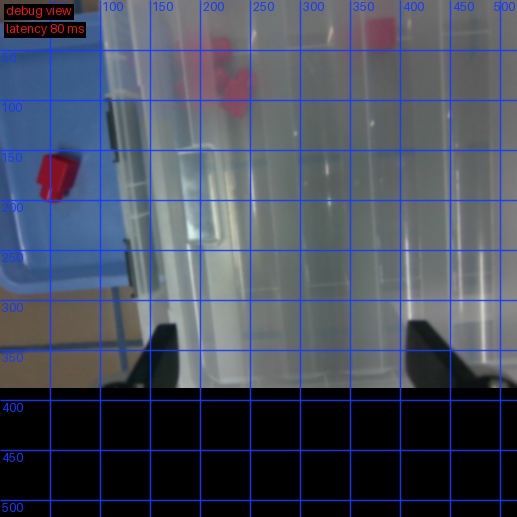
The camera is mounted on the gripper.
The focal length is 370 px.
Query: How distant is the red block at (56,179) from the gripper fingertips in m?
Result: 0.409 metres
